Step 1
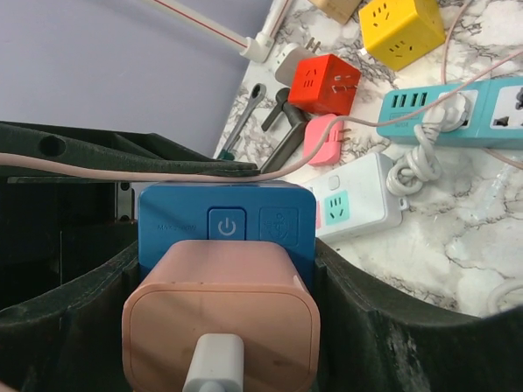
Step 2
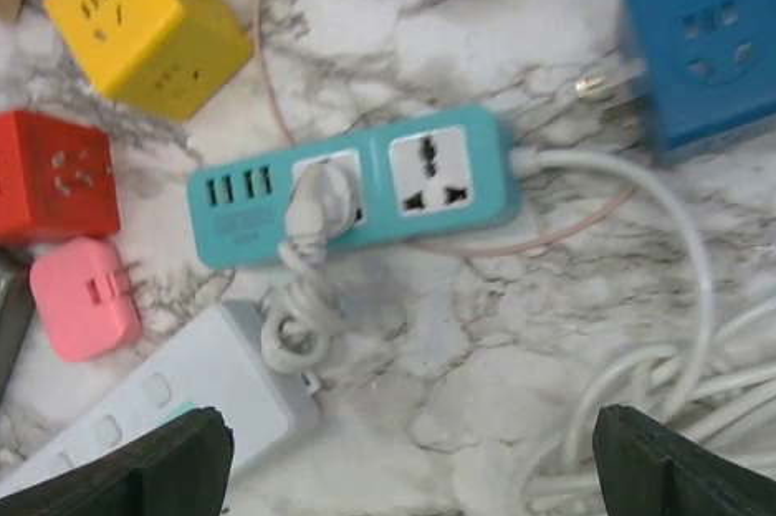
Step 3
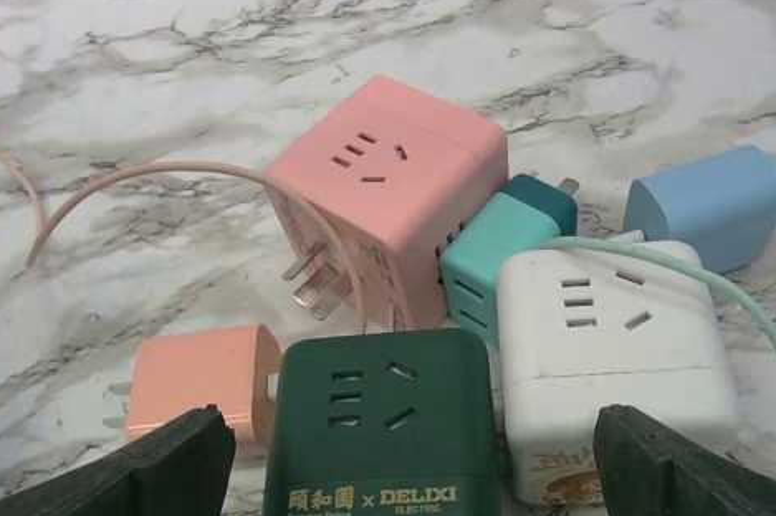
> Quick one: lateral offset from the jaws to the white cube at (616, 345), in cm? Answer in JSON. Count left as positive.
{"left_cm": -5.2}
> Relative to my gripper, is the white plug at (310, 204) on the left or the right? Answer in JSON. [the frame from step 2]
{"answer": "left"}
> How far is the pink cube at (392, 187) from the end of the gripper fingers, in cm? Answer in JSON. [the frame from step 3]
{"answer_cm": 8.2}
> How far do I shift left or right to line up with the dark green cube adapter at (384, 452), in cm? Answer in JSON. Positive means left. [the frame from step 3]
{"left_cm": 0.7}
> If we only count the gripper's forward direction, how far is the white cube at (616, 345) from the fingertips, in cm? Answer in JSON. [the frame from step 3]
{"answer_cm": 2.4}
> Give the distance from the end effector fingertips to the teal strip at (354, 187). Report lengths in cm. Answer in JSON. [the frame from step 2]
{"answer_cm": 16.8}
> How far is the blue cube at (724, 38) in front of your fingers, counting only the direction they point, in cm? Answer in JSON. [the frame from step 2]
{"answer_cm": 13.5}
